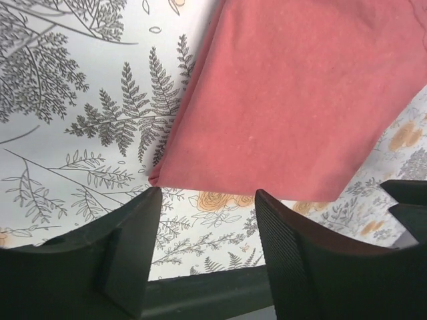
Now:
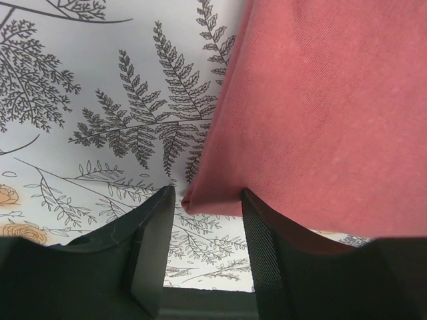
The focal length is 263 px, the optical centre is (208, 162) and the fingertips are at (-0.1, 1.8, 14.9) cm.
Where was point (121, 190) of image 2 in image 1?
[98, 178]
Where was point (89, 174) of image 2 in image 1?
[74, 163]
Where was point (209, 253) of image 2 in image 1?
[161, 236]
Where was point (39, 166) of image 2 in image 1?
[27, 157]
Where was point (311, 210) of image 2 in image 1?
[238, 177]
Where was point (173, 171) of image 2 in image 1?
[144, 158]
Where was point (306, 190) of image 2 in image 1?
[235, 162]
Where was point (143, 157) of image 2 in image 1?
[124, 146]
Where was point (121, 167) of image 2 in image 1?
[104, 155]
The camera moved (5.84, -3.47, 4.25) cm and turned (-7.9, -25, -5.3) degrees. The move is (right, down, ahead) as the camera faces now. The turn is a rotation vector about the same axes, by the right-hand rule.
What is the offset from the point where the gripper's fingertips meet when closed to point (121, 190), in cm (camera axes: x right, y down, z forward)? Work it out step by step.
Same point in image 1: (98, 178)
Lens distortion: small
With the camera's turn undone = (98, 178) rotated by (7.9, 25, 5.3) degrees = (219, 137)
Parallax in x = 219 − 121 = 98 px
Pixels from centre = 219 − 208 = 11 px
Depth = (focal length × move right − pixels from centre × move ahead) ÷ parallax = (263 × 5.84 − 11 × 4.25) ÷ 98 = (1535.92 − 46.75) ÷ 98 = 1489.17 ÷ 98 = 15.2 cm
Right of the camera = (x − centre x) × depth ÷ focal length = (121 − 208) × 15.2 ÷ 263 = -5.0 cm
Down from the camera = (y − centre y) × depth ÷ focal length = (190 − 162) × 15.2 ÷ 263 = 1.6 cm
Offset = (right, down, depth) − fingertips = (-5.0, 1.6, 15.2) − (-0.1, 1.8, 14.9) = (-4.9, -0.2, 0.3) cm
Between the fingers? maybe
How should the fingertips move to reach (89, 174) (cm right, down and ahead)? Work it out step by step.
Same point in image 1: (74, 163)
Lens distortion: small
With the camera's turn undone = (74, 163) rotated by (7.9, 25, 5.3) degrees = (200, 122)
Parallax in x = 200 − 89 = 111 px
Pixels from centre = 200 − 208 = -8 px
Depth = (focal length × move right − pixels from centre × move ahead) ÷ parallax = (263 × 5.84 − (-8) × 4.25) ÷ 111 = (1535.92 − (-34)) ÷ 111 = 1569.92 ÷ 111 = 14.1 cm
Right of the camera = (x − centre x) × depth ÷ focal length = (89 − 208) × 14.1 ÷ 263 = -6.4 cm
Down from the camera = (y − centre y) × depth ÷ focal length = (174 − 162) × 14.1 ÷ 263 = 0.6 cm
Offset = (right, down, depth) − fingertips = (-6.4, 0.6, 14.1) − (-0.1, 1.8, 14.9) = (-6.3, -1.2, -0.8) cm
Between the fingers? no
